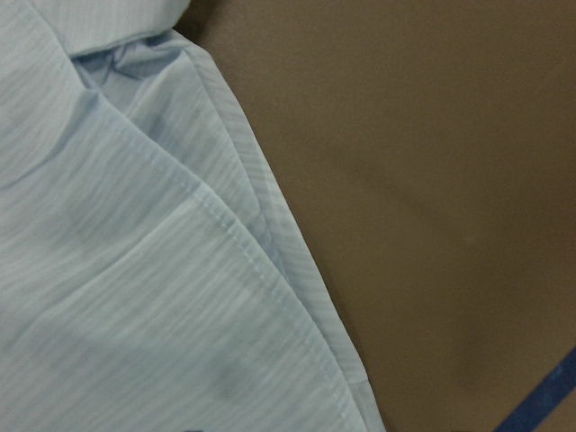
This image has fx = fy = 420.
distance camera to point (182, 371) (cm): 17
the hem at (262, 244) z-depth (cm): 17
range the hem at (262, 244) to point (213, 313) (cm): 3
